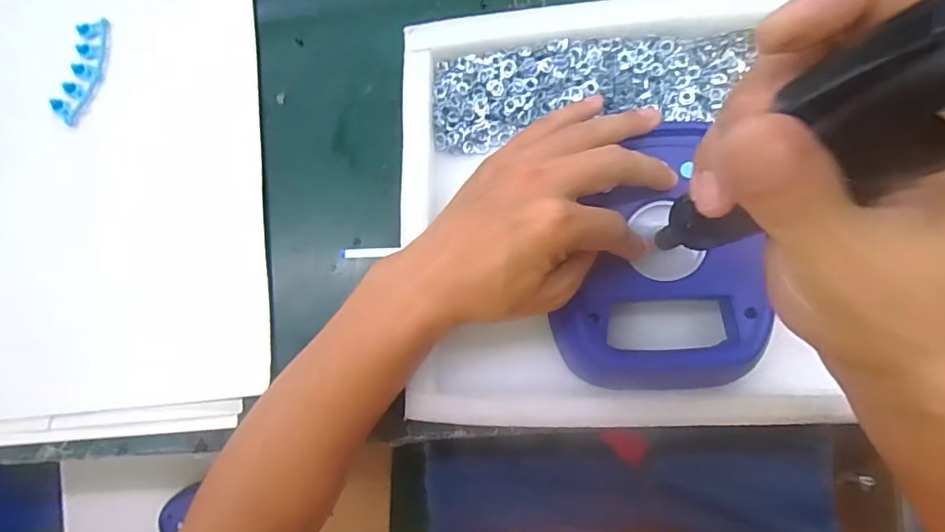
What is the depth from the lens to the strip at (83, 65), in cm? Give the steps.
Edge pixels: (104, 18), (65, 125)
Physical size parallel to the image plane ≈ 10.0 cm
Size in pixels = sqrt((104 - 65)^2 + (125 - 18)^2) = 114 px
Focal length ≈ 500 px
Depth = focal length * physical size / size in pixels = 500 * 10.0 / 114 = 43.9 cm
